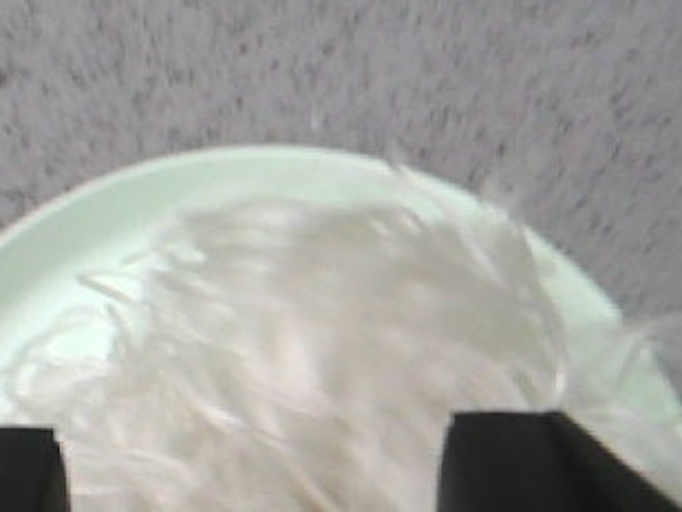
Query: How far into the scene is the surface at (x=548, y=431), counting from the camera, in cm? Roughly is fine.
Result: Looks like 11 cm.
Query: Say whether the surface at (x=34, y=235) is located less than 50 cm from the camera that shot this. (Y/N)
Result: Y
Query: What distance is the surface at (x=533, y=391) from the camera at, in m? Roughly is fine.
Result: About 0.24 m.
